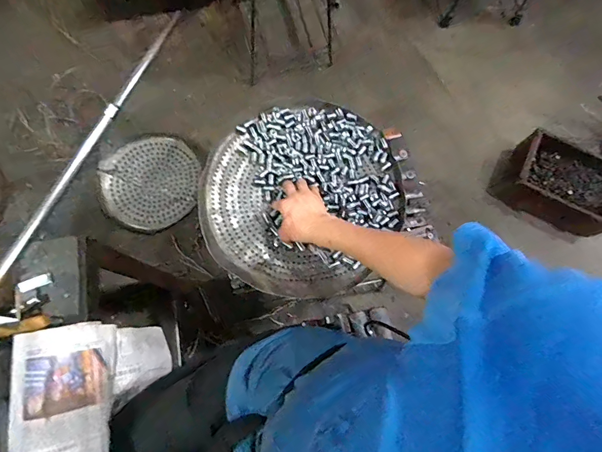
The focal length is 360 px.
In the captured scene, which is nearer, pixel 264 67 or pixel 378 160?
pixel 378 160

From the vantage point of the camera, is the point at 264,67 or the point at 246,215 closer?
the point at 246,215

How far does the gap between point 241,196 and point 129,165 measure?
3.032 ft

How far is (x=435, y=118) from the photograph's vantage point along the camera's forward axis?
1786 mm

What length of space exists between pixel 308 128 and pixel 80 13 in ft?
5.194

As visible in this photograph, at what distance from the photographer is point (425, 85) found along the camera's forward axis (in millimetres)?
1689

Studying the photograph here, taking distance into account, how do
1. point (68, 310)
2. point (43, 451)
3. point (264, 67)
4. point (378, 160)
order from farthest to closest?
point (264, 67)
point (378, 160)
point (68, 310)
point (43, 451)

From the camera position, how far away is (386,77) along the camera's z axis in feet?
5.961

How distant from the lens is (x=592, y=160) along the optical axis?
140.6 cm

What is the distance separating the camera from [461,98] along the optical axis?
1.629 m

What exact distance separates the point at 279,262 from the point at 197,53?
1.235m

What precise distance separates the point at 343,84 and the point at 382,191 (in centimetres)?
111.2

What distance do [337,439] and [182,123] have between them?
152.2 centimetres

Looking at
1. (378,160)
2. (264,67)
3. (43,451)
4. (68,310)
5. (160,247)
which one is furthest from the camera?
(264,67)

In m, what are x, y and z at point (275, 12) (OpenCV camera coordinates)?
(-0.117, -0.978, 1.665)

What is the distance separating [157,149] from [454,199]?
1.259 m

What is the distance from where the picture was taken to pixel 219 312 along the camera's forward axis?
4.206 feet

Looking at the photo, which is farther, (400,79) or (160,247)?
(400,79)

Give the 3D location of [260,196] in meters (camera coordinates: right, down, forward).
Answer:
(-0.080, -0.057, 0.709)

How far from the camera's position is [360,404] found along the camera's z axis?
26.8 cm

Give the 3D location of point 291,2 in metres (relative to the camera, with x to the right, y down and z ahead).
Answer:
(-0.042, -1.001, 1.626)

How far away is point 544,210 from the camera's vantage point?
1.388 metres

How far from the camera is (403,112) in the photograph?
1879 millimetres
